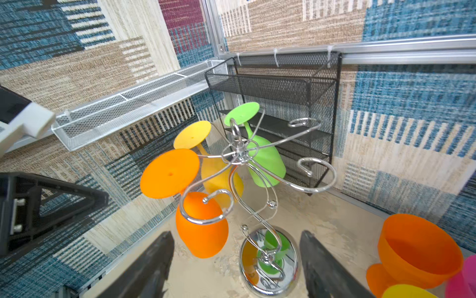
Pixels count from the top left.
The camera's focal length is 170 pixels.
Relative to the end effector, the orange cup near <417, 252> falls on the right.
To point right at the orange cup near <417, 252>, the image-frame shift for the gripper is down.
